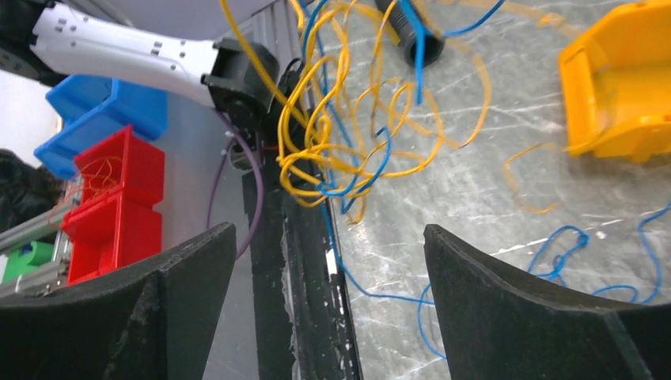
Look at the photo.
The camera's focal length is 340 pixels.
How far ahead along the tool axis is the orange bin @ x=616, y=61 from the TCP?
(1) 51.3 cm
(2) 11.1 cm
(3) 23.9 cm
(4) 110.4 cm
Answer:
(3) 23.9 cm
how far left or right do the fingers have to go to be in line with the orange bin @ x=616, y=61
(1) right: 28.2 cm
(2) left: 28.2 cm
Answer:
(1) right: 28.2 cm
